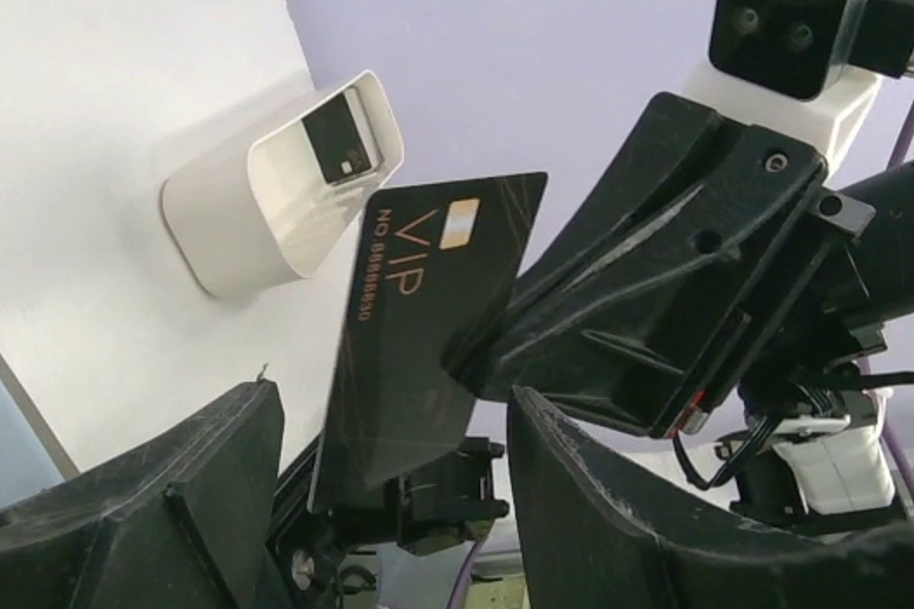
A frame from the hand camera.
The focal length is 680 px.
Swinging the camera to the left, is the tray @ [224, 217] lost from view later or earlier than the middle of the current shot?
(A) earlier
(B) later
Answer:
B
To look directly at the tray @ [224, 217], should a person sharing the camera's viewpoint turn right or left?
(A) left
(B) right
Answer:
A
